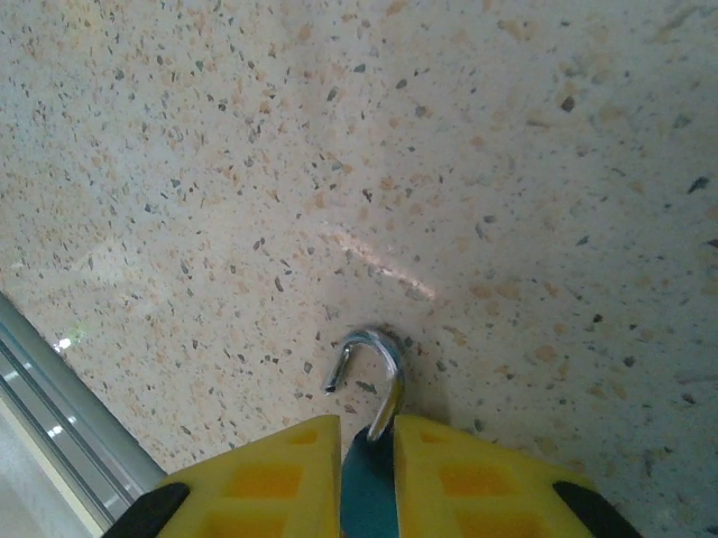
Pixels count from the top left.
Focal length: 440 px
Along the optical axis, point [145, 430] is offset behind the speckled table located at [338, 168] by 7.8 cm.
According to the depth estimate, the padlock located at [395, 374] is 9.7 cm from the camera.
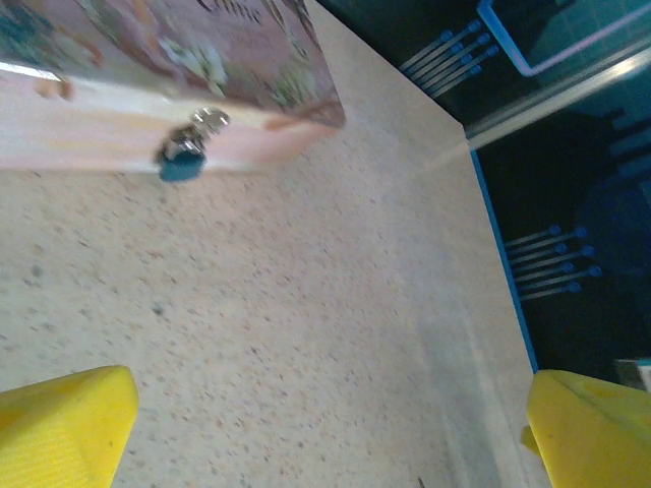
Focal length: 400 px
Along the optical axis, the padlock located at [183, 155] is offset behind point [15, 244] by 3.6 cm.
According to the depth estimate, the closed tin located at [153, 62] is 18.0 cm from the camera.
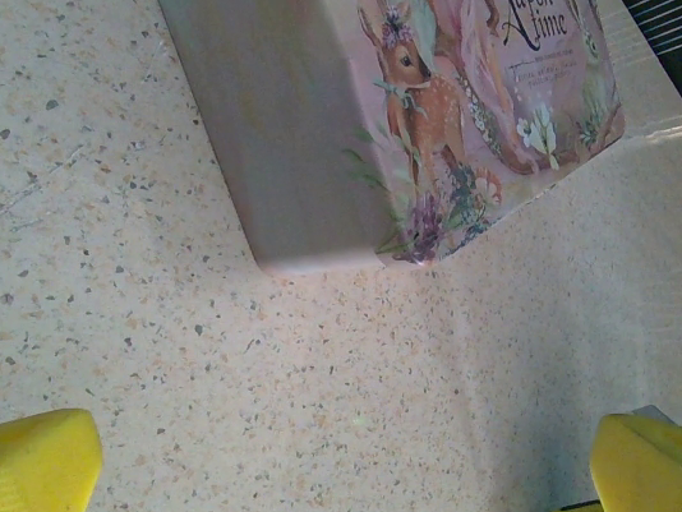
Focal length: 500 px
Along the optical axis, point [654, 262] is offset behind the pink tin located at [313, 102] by 44.0 cm.
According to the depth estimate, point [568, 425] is 40.6 cm from the camera.
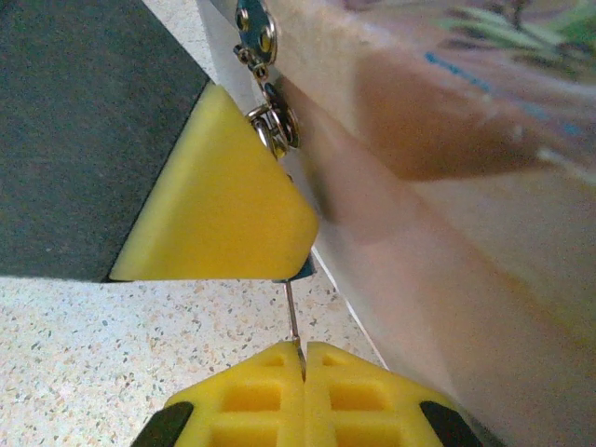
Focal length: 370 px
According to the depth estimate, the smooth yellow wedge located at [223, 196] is 6.2 cm from the camera.
